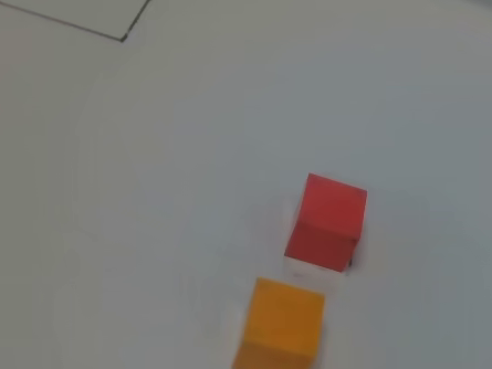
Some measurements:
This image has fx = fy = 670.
**Which side of the image, left or right, is nearer to the red block near x=326, y=235?**
right

**If this photo were mirrored left to right, would the red block near x=326, y=235 end up on the left half?**
yes

